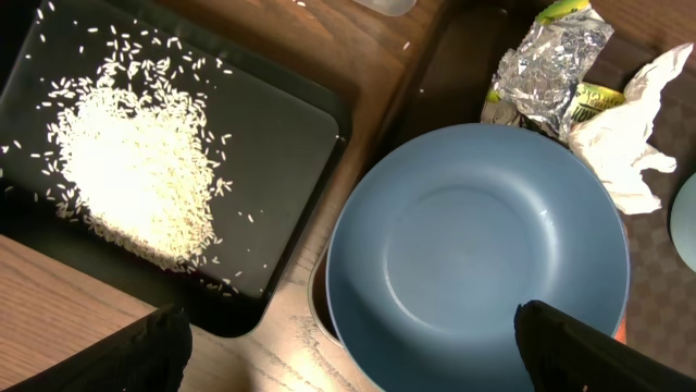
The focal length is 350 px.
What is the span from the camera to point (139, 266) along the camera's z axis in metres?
0.28

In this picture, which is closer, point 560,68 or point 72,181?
point 560,68

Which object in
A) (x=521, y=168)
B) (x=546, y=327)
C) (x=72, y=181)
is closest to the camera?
(x=546, y=327)

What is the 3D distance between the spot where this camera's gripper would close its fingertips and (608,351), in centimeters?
5.8

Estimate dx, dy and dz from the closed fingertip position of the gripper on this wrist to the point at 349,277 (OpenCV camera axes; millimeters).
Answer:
(0, 24, 162)

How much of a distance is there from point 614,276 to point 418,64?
0.20 m

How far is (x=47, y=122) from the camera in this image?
271 mm

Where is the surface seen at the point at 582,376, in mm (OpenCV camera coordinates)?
(47, 36, 71)

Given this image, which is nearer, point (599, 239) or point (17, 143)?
point (599, 239)

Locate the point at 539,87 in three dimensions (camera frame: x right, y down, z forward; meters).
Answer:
(0.130, -0.075, 0.241)

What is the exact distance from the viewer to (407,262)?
0.28 m

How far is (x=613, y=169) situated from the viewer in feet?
0.79

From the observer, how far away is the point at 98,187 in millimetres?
274

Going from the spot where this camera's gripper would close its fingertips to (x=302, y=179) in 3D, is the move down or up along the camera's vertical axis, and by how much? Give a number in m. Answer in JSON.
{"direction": "up", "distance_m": 0.048}

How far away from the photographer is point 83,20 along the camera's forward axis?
0.27 meters

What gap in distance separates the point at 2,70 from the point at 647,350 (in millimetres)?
552

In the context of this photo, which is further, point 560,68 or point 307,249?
point 307,249

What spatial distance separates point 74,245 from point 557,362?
0.32 metres

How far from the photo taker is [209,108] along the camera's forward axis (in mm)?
270

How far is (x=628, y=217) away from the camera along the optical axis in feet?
0.91

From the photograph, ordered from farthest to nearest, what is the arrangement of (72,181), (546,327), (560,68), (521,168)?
(72,181) > (521,168) > (560,68) > (546,327)

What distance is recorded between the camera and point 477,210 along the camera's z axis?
0.904 feet

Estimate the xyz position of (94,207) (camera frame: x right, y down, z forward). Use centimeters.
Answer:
(-20.2, 0.8, 27.5)

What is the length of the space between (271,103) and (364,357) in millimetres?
197

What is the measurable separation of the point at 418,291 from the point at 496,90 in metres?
0.16

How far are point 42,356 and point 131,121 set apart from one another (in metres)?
0.21

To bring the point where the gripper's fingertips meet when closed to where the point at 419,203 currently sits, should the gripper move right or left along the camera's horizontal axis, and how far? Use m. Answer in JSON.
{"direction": "right", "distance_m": 0.053}
